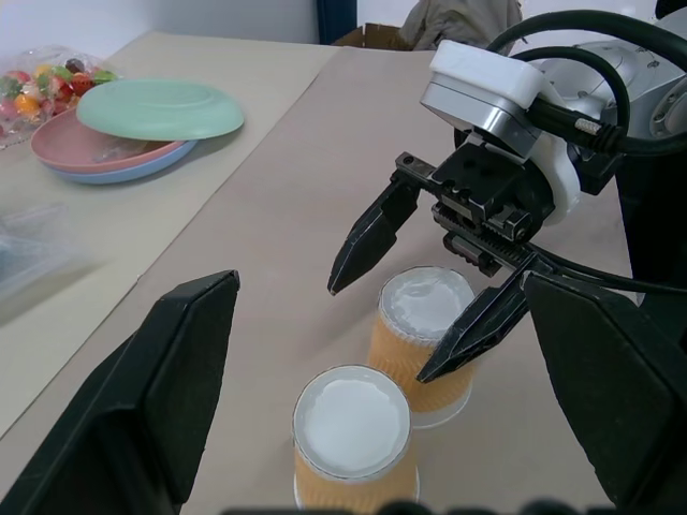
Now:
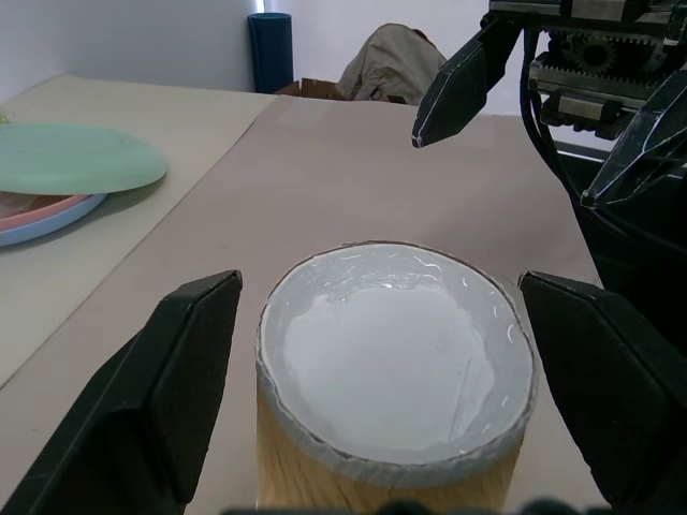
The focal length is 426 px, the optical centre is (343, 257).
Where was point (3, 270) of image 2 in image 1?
[126, 201]
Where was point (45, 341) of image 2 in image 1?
[162, 253]
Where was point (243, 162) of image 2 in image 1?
[308, 112]
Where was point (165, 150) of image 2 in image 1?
[242, 102]
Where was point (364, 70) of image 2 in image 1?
[428, 14]
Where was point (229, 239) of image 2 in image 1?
[297, 180]
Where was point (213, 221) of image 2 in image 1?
[283, 164]
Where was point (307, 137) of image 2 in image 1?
[367, 89]
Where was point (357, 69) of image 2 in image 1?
[422, 13]
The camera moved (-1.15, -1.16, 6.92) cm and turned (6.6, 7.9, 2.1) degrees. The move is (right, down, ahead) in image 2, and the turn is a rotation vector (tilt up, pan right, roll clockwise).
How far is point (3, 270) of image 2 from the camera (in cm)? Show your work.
Match in image 1: (126, 201)
Lens distortion: too large to triangulate
Depth ≈ 33.8 cm
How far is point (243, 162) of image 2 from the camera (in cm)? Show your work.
Match in image 1: (308, 112)
Lens distortion: small
Corrected for the turn = (308, 112) rotated by (-6.6, -7.9, -2.1) degrees = (245, 165)
Shift in y = 165 - 162 = 3 px, too small to triangulate
Depth ≈ 50.2 cm
